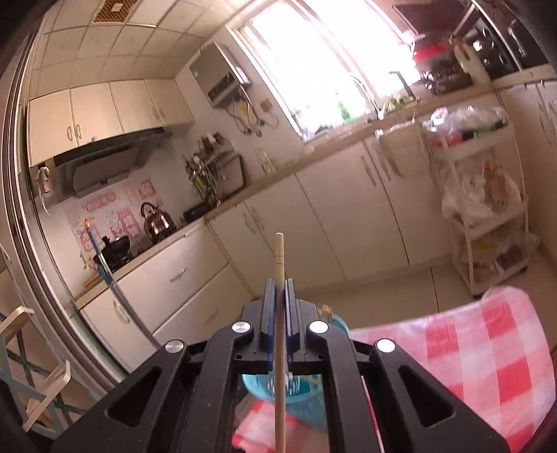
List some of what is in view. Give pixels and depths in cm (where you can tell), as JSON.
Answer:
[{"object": "kettle", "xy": [157, 221], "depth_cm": 137.3}, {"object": "holder", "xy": [299, 394]}, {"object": "white trolley rack", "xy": [491, 224]}, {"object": "pale wooden chopstick", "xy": [279, 258]}]

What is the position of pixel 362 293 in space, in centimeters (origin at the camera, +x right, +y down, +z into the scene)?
(45.5, 33.1, 109.0)

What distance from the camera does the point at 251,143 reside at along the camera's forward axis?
5.272 feet

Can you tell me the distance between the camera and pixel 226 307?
136.6cm

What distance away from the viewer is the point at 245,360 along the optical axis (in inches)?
2.58

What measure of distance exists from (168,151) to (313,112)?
142.8cm

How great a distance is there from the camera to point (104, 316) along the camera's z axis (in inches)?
28.61

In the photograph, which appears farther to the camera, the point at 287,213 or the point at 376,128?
the point at 287,213

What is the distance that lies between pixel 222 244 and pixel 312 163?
2.817 feet

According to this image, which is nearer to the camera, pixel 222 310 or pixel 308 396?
pixel 308 396

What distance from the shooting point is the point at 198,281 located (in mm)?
1260

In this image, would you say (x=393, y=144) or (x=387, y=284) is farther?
(x=387, y=284)

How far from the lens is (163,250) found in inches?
44.07

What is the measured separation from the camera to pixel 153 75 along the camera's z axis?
1363 millimetres

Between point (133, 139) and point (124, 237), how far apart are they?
26.93 inches

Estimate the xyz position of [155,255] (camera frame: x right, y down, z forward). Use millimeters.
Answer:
(-707, 124, 1068)

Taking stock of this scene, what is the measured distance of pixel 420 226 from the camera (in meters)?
0.841

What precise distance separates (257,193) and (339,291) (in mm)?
752
